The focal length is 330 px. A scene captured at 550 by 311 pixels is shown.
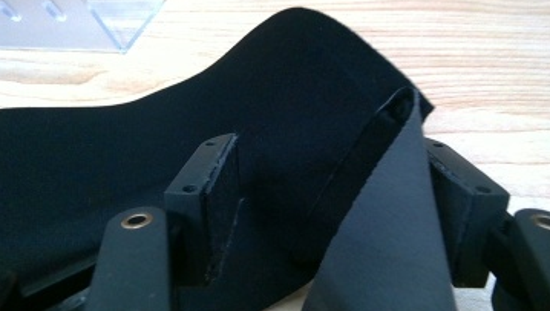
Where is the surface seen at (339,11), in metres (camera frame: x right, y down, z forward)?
(0.040, -0.088, 0.199)

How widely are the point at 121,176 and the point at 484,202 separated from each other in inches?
5.74

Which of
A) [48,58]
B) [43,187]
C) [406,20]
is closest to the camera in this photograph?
[43,187]

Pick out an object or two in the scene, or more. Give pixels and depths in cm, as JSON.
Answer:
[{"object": "rack", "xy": [60, 2], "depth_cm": 19.2}]

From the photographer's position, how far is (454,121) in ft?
0.462

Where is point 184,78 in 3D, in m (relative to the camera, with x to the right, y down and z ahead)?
(-0.052, -0.044, 0.192)

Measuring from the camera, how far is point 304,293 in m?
0.097

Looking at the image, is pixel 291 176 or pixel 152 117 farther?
pixel 152 117

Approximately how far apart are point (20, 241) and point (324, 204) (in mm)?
125

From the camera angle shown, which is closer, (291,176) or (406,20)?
(291,176)

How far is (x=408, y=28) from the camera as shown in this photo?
178mm

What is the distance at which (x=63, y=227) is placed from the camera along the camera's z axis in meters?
0.141

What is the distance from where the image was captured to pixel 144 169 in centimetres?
15.7

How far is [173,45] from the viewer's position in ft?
0.700

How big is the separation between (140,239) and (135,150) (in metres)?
0.114

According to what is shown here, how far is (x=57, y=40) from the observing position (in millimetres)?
226

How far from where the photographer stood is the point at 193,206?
0.229 feet

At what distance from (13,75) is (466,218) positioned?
281 millimetres
